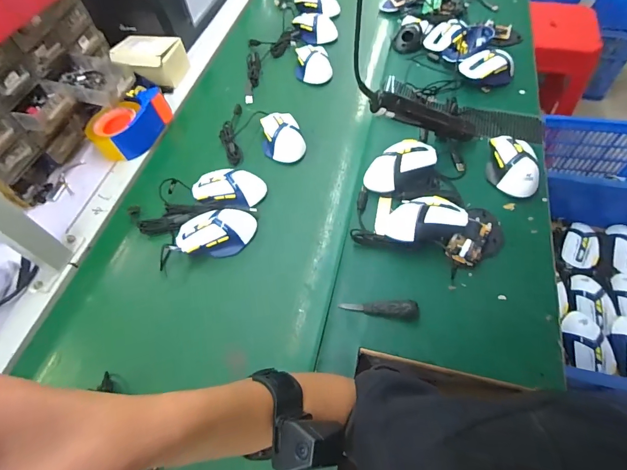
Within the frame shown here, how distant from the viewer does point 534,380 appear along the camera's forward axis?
1.460 ft

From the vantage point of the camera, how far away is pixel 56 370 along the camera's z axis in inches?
19.41

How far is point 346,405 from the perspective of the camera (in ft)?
1.154

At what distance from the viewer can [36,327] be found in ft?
1.801

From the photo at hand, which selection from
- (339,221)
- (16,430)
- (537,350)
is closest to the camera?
(16,430)

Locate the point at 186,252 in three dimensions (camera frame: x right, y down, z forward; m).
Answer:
(-0.195, 0.027, 0.563)

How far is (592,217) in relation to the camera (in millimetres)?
831

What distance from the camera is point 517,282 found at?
51.3cm

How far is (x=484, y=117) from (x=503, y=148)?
112 millimetres

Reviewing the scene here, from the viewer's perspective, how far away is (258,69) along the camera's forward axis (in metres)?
0.815

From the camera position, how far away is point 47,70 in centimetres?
63.8

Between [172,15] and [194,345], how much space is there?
73.8 cm

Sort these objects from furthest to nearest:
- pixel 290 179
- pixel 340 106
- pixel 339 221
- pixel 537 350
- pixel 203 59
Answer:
1. pixel 203 59
2. pixel 340 106
3. pixel 290 179
4. pixel 339 221
5. pixel 537 350

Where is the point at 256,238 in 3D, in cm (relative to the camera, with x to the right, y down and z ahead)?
(-9.2, 0.6, 59.2)

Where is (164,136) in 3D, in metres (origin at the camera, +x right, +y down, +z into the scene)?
(-0.301, -0.197, 0.740)

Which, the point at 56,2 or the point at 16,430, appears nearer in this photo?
the point at 16,430

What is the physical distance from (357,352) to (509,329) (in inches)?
7.97

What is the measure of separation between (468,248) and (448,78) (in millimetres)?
415

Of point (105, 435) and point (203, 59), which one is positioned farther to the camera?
point (203, 59)

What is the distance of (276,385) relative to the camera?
302 mm

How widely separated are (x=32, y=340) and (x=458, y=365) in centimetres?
60.0

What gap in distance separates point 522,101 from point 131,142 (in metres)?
0.759

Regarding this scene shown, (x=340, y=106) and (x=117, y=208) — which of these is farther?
(x=340, y=106)
